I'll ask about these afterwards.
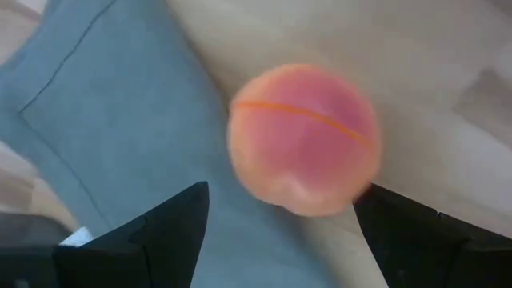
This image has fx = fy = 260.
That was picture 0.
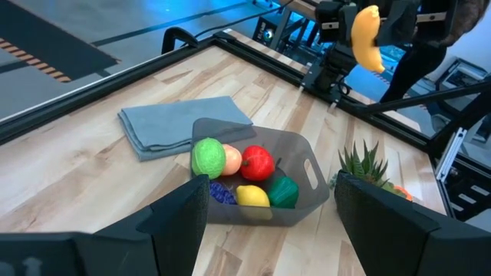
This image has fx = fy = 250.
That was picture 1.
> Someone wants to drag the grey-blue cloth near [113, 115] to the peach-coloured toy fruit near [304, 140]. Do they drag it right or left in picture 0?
right
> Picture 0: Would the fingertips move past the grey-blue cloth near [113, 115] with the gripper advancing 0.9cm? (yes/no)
No.
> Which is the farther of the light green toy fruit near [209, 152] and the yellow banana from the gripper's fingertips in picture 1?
yellow banana
